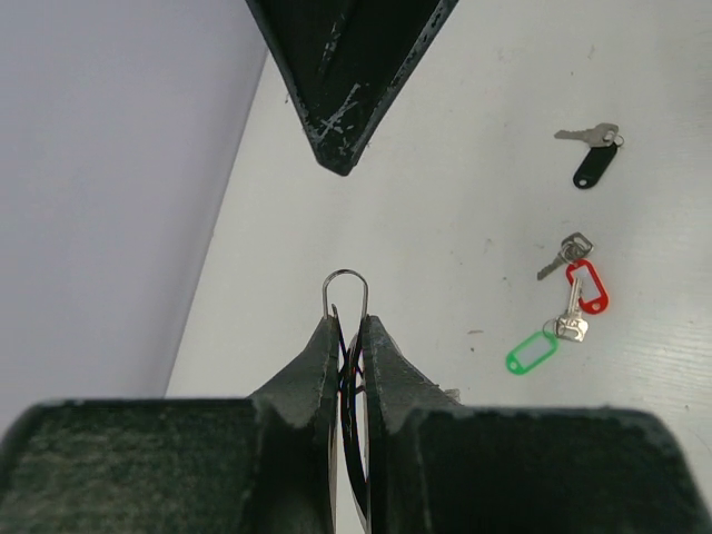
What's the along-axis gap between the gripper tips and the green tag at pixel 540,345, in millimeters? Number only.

109

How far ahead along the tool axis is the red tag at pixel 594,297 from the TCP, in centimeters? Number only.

13.2

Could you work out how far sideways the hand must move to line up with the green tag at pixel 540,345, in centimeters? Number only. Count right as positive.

15.5

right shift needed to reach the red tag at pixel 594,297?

yes

